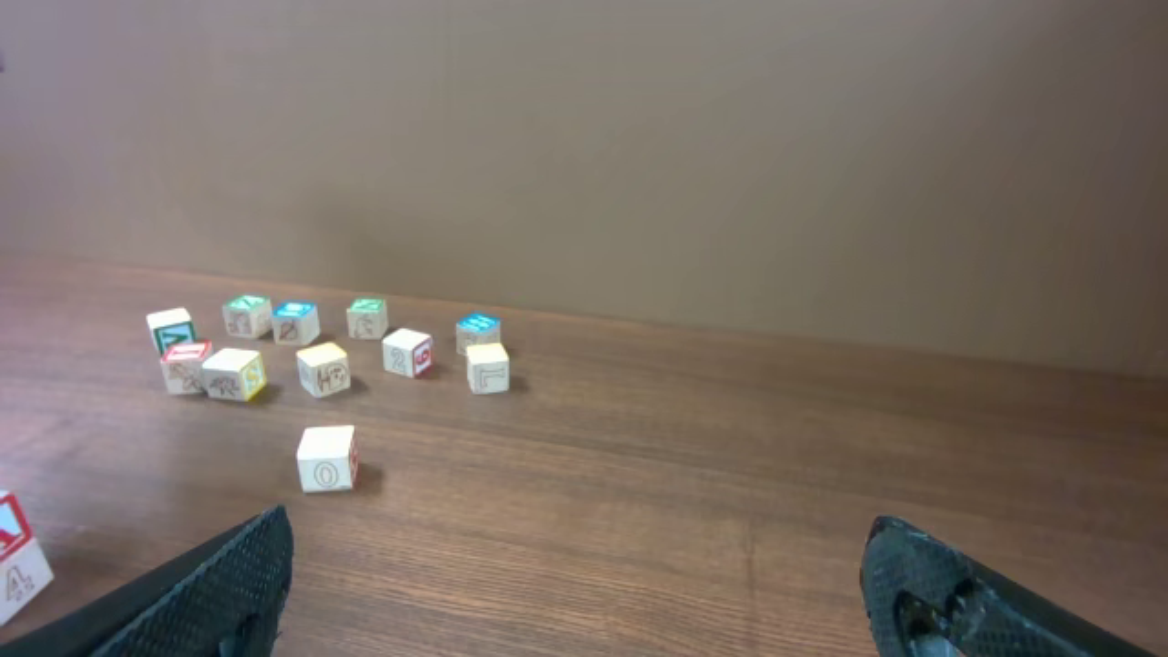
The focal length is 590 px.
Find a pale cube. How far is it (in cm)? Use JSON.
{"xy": [488, 364], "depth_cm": 48.0}
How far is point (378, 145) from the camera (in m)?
0.601
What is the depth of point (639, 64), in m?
0.536
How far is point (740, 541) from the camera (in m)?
0.352
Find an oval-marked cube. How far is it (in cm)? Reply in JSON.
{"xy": [325, 453], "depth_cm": 35.9}
